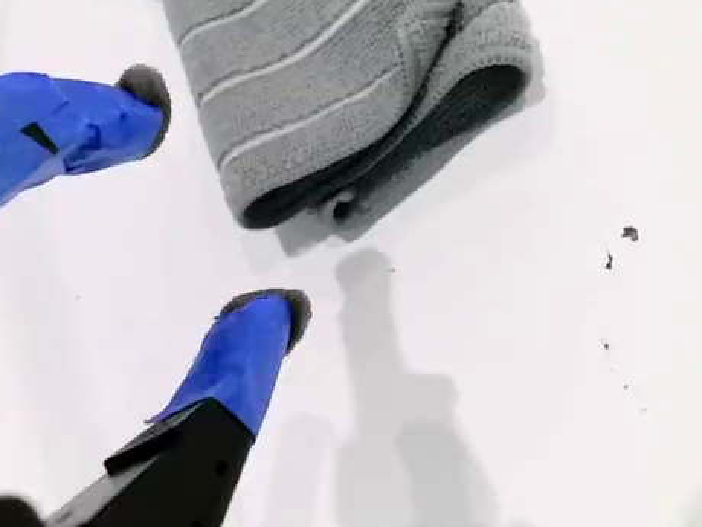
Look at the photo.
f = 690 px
Input: Estimate depth: the towel at x=313, y=14. Use centimetres.
Output: 18.8
Input: Estimate depth: pixel x=270, y=60. Use centimetres.
Output: 19.2
Input: Estimate depth: pixel x=518, y=261. Use centimetres.
Output: 18.5
Input: Estimate depth: pixel x=444, y=252. Use centimetres.
Output: 19.5
Input: Estimate depth: pixel x=698, y=55. Use centimetres.
Output: 16.3
Input: Estimate depth: pixel x=493, y=171. Use centimetres.
Output: 18.9
